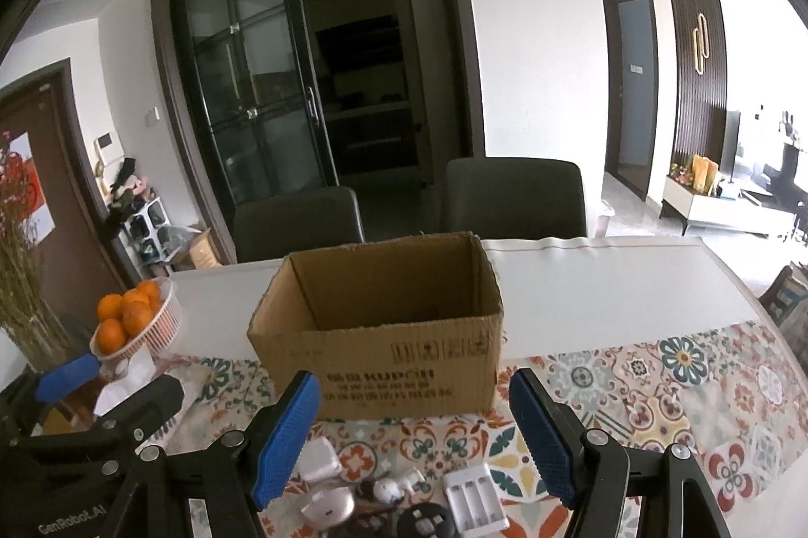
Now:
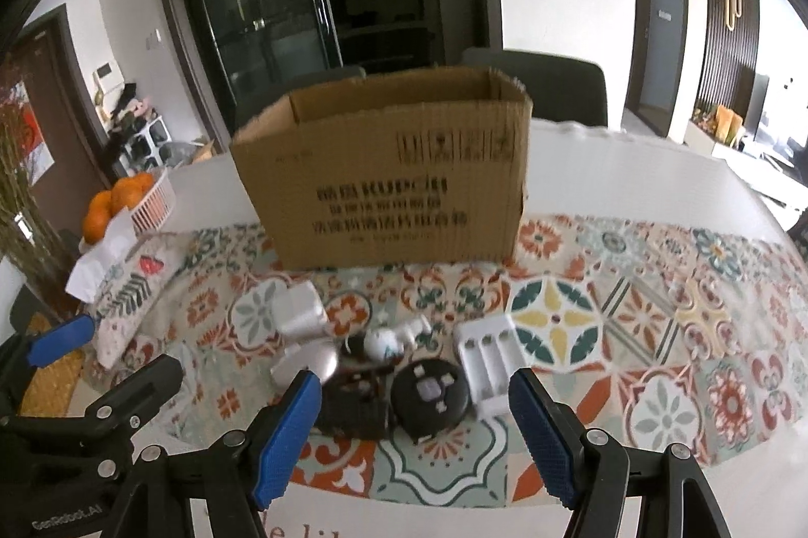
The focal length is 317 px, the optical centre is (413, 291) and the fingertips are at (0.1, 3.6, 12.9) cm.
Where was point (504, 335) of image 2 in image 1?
[482, 480]
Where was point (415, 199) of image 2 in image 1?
[408, 382]
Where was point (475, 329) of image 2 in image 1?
[459, 477]
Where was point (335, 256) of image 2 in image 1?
[343, 413]
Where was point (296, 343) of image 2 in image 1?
[319, 489]
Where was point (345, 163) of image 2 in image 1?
[349, 360]
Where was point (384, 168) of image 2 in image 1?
[382, 365]
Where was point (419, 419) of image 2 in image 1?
out of view
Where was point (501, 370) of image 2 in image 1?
[479, 506]
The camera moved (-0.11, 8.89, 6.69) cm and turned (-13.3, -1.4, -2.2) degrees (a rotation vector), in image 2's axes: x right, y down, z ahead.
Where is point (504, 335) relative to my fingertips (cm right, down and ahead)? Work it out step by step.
In image 1: (482, 480)
Lens distortion: too large to triangulate
Depth by eye ≈ 23.6 cm
Right of the camera ≈ 7.0 cm
Down from the camera ≈ 3.4 cm
Offset = (right, down, depth) - fingertips = (7.0, 3.4, 23.6) - (0.1, 3.6, 12.9) = (6.9, -0.2, 10.7) cm
Between the fingers? no
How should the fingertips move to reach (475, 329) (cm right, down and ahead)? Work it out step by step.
In image 1: (459, 477)
Lens distortion: too large to triangulate
Depth by eye ≈ 23.7 cm
Right of the camera ≈ 4.8 cm
Down from the camera ≈ 2.9 cm
Offset = (right, down, depth) - fingertips = (4.8, 2.9, 23.7) - (0.1, 3.6, 12.9) = (4.7, -0.7, 10.8) cm
Between the fingers? no
